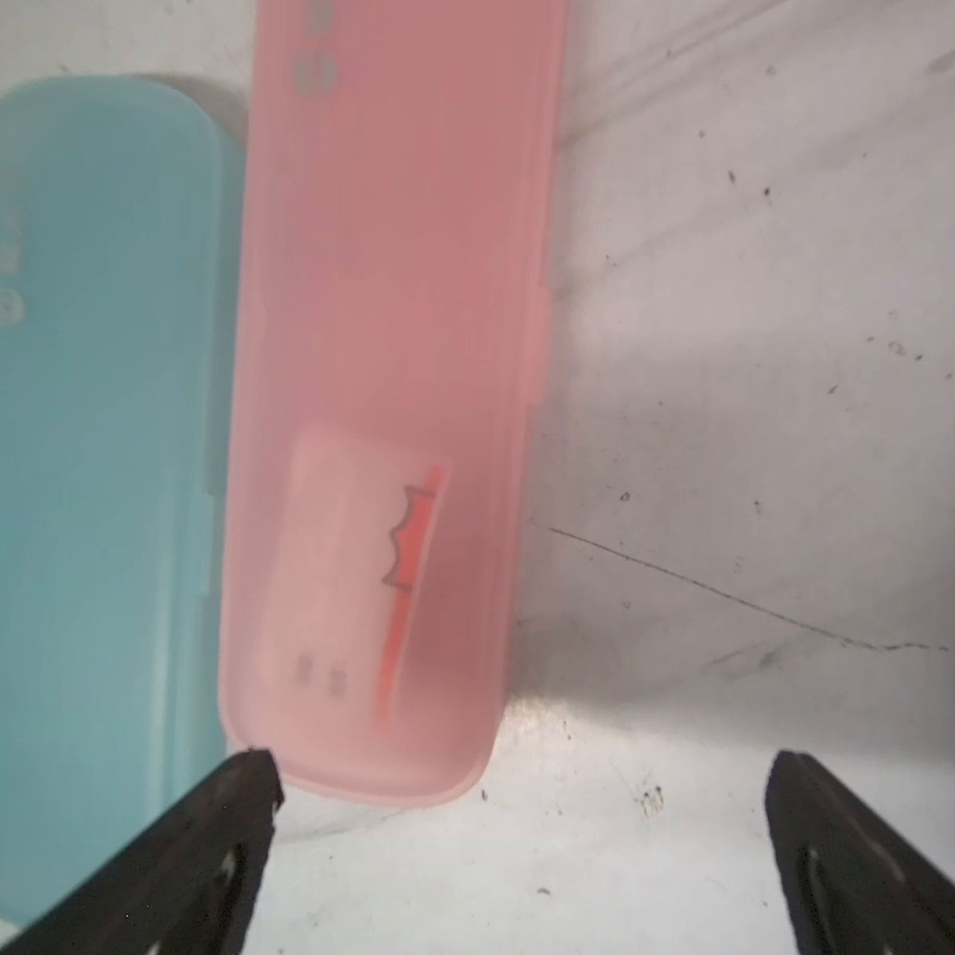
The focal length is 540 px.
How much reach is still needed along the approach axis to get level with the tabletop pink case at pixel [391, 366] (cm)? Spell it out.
Seven centimetres.
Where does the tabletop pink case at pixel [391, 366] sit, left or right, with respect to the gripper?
Left.
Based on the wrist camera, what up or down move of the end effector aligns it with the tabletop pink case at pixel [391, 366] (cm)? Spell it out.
Up five centimetres.
